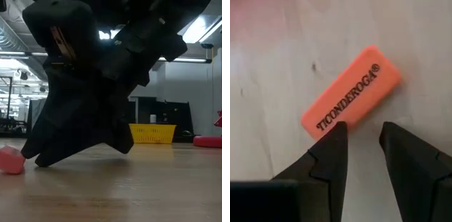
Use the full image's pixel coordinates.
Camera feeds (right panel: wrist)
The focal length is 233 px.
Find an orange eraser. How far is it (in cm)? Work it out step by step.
Location: (350, 92)
Edge pixels: (310, 136), (387, 59)
Size in pixels = sqrt((387 - 310)^2 + (136 - 59)^2) = 109 px
True size: about 4.6 cm
Depth = focal length * true size / size in pixels = 233 * 4.6 / 109 = 9.8 cm
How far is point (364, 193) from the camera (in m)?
0.092
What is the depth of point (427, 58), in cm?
8.5
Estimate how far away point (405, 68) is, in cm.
8.9
